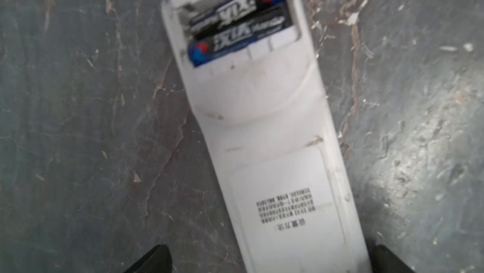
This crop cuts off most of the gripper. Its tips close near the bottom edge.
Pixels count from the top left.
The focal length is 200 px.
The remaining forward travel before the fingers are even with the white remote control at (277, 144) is 14 mm.
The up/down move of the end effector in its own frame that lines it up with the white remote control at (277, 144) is 50 mm up.
